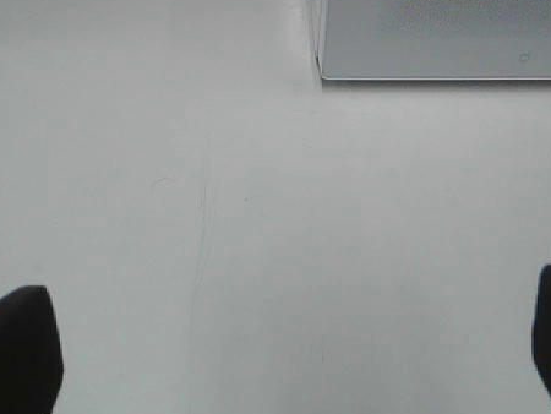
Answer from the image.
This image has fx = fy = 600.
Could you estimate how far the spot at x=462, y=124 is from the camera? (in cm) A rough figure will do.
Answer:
50 centimetres
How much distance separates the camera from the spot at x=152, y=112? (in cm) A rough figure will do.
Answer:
52 centimetres
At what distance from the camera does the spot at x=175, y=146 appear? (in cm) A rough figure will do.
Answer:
50 centimetres
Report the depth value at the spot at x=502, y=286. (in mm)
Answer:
410 millimetres
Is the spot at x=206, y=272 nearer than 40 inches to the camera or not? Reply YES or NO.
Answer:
YES
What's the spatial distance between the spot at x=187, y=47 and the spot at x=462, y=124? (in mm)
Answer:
266 millimetres
